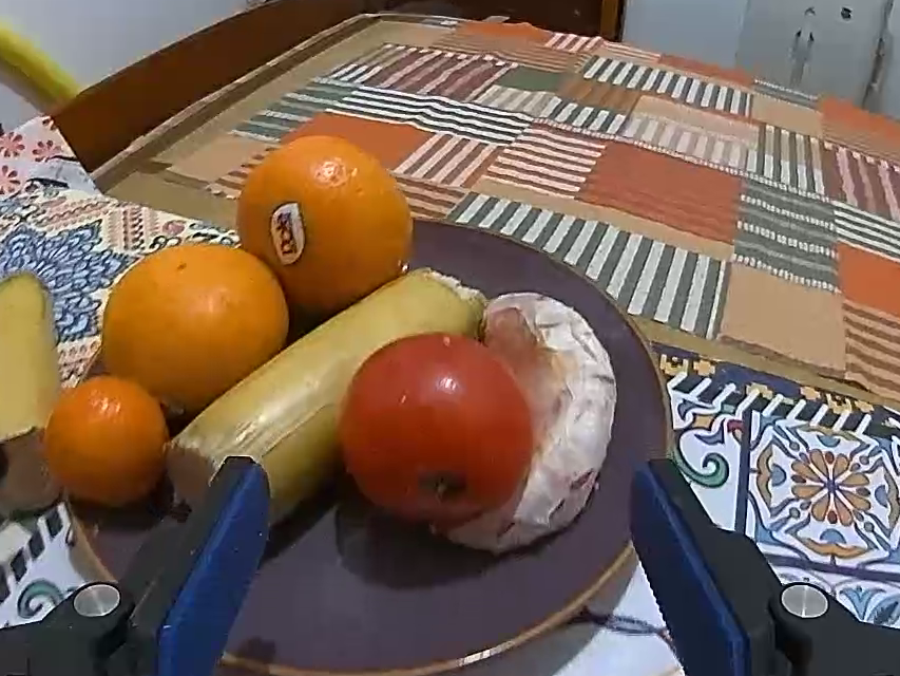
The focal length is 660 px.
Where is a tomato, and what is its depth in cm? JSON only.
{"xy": [438, 432], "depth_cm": 14.8}
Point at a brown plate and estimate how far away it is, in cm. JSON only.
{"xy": [356, 599], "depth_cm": 15.9}
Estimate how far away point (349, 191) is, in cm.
21.1
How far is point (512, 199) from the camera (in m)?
0.703
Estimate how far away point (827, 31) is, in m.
1.295
